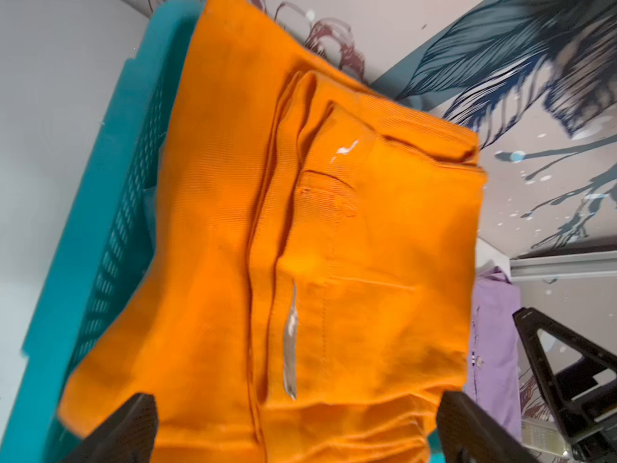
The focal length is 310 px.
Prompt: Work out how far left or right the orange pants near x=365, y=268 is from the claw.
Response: 4.7 cm right

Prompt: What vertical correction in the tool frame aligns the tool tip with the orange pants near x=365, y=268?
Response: 4.1 cm down

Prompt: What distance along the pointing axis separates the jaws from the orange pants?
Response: approximately 13.1 cm

